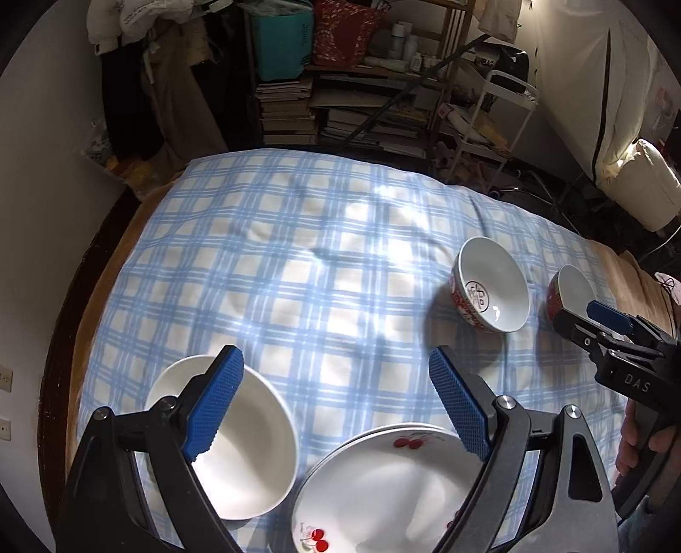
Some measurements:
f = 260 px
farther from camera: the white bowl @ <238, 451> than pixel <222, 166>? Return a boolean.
False
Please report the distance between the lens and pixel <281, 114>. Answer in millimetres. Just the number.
798
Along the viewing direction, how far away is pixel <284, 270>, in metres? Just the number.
0.286
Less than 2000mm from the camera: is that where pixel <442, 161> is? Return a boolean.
True
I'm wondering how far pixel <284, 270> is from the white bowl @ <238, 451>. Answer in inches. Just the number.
7.7
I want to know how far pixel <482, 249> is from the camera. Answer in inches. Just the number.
10.8
